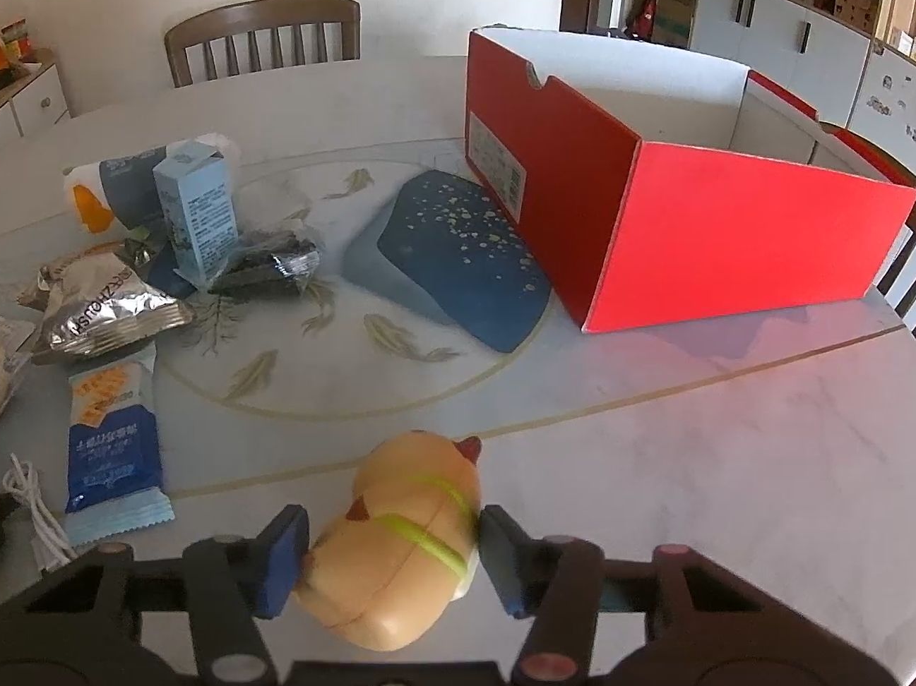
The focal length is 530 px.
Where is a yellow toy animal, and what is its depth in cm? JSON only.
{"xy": [401, 540], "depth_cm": 12.6}
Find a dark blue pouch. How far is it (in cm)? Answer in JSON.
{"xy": [458, 265], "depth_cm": 29.2}
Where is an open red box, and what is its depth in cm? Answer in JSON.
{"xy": [691, 209], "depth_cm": 19.7}
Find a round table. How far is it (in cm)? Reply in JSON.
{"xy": [726, 442], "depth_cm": 21.1}
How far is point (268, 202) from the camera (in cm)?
34.4
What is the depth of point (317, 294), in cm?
27.7
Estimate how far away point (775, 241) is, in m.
0.218
